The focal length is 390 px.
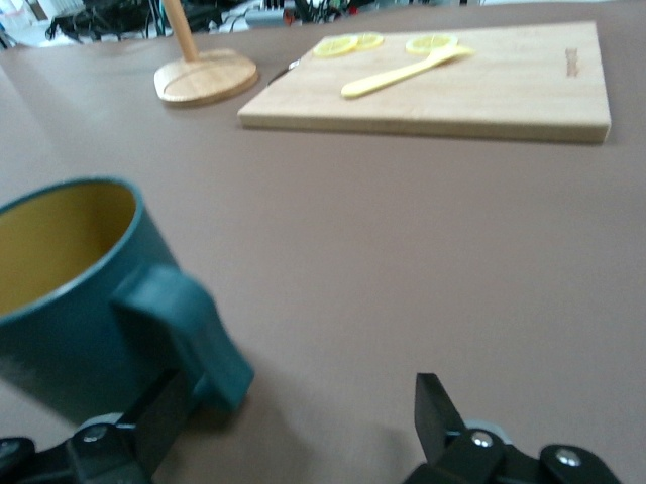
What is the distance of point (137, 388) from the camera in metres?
0.150

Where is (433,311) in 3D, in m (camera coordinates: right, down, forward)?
(0.056, 0.034, 0.204)

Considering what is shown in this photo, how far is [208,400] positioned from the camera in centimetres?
16.6

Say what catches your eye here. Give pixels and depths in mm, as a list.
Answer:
- cup [61, 292]: 116 mm

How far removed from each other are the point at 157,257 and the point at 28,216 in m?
0.071

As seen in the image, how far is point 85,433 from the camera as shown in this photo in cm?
10.7

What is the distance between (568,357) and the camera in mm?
174

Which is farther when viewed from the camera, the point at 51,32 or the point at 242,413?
the point at 51,32

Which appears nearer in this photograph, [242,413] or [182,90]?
[242,413]

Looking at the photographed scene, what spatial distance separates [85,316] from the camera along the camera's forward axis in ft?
0.402

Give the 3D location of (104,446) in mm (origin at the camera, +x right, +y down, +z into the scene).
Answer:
(-59, 53, 103)

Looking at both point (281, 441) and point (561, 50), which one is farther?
point (561, 50)

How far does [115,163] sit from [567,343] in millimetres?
419

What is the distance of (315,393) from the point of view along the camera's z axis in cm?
18.1

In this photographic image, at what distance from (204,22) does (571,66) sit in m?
0.794

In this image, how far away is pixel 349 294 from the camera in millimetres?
221

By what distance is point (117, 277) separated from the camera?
127mm

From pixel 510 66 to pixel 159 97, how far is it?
0.420m
